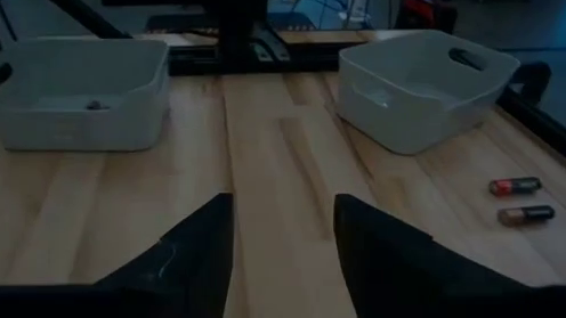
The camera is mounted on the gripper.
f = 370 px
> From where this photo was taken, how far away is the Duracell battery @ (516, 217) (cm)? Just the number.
33.8
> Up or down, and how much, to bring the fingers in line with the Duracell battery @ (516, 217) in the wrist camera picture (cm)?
12.4 down
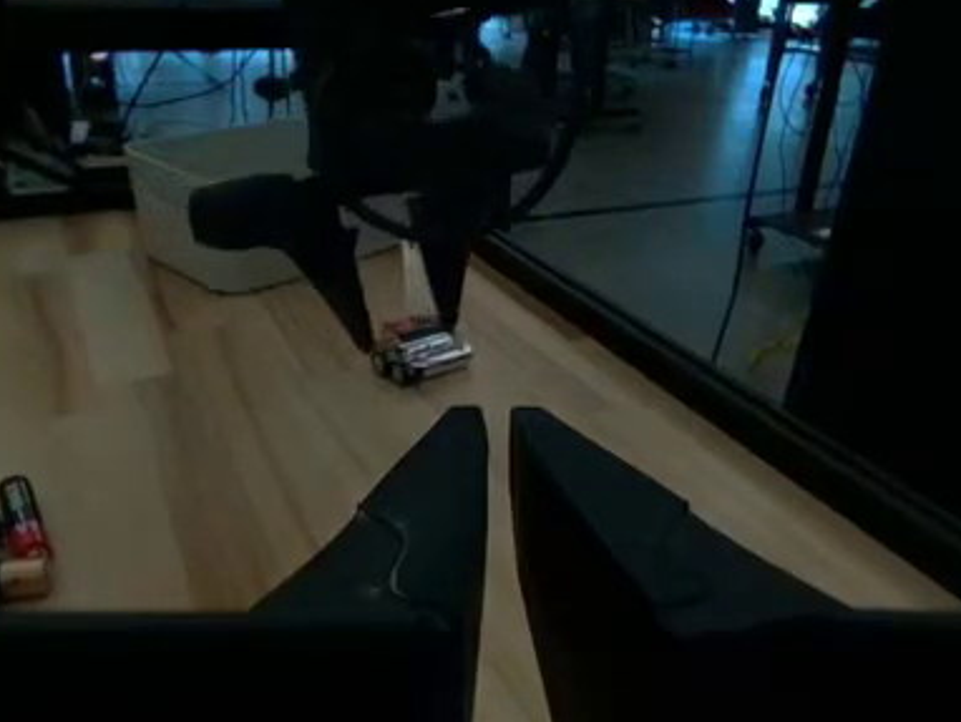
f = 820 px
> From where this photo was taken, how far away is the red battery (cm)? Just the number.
32.9
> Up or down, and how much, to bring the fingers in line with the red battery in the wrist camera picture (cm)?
13.3 down
